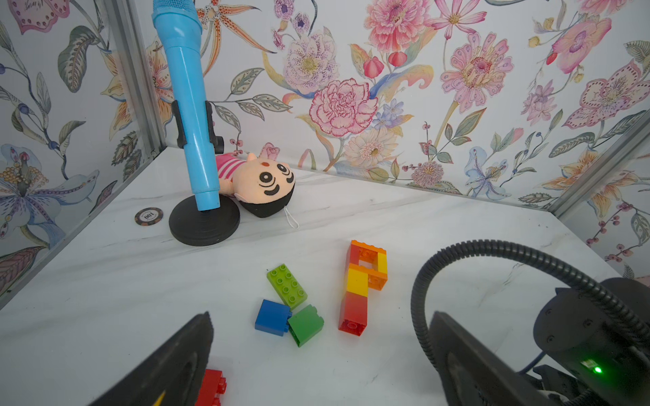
which is deeper the surface at 402,209 or the surface at 304,233 the surface at 402,209
Does the surface at 555,210 or the surface at 429,136 sit farther from the camera? the surface at 555,210
Is the surface at 487,63 less than 1100 millimeters away from where the picture was taken? Return a boolean. true
Tell me how far into the scene the surface at 582,249 sits, measured from the camera. Answer in mm. No need to be exact. 587 millimeters
Quick sanity check: the surface at 314,206 more than 300 millimeters out from the camera? Return a boolean. true
Report the point-to-point distance between the surface at 304,233 and the surface at 402,209. Answer in mm. No need to be exact. 262 millimeters
